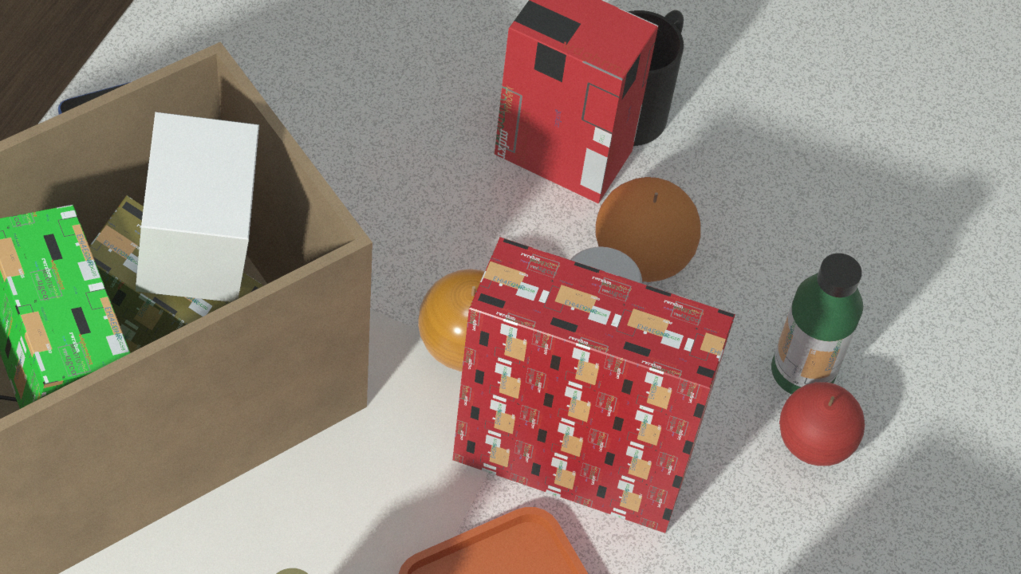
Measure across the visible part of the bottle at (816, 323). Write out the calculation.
Physical size ≈ 4.9 cm
Opposite edges: (788, 312), (852, 337)
Apparent size = √((852 − 788)² + (337 − 312)²) = 69 px
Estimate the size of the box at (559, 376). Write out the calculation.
Physical size ≈ 16.7 cm
Opposite edges: (465, 346), (700, 423)
Apparent size = √((700 − 465)² + (423 − 346)²) = 247 px
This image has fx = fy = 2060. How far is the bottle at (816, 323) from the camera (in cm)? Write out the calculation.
Depth = focal length × physical size / apparent size = 2060 × 4.9 / 69 = 146.3 cm
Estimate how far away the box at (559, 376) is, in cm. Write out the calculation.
Depth = focal length × physical size / apparent size = 2060 × 16.7 / 247 = 139.3 cm
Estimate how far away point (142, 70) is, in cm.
170.9
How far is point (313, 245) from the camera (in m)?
1.454
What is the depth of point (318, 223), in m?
1.420
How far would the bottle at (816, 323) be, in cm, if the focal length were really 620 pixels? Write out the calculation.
Depth = focal length × physical size / apparent size = 620 × 4.9 / 69 = 44.0 cm
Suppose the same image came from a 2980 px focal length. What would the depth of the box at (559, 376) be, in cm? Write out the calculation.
Depth = focal length × physical size / apparent size = 2980 × 16.7 / 247 = 201.5 cm
